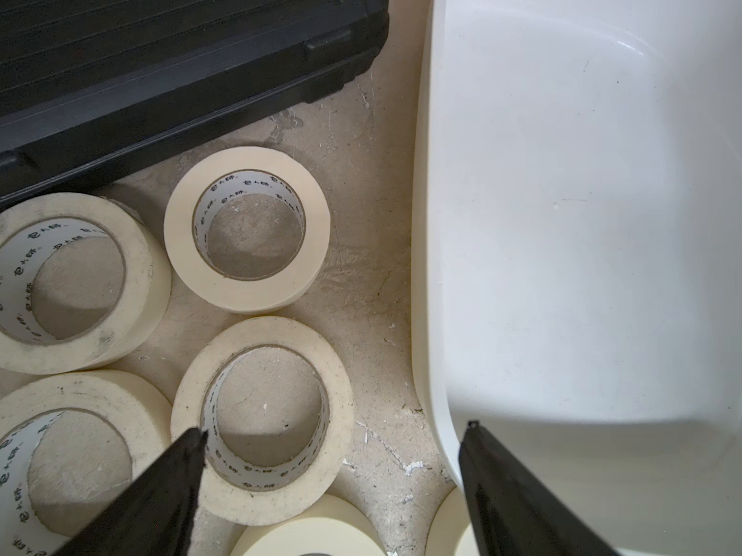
What's the move from fingertips to the black case @ <50, 87>, per gripper axis, in cm? 17.2 cm to the left, 9.1 cm up, 15.1 cm forward
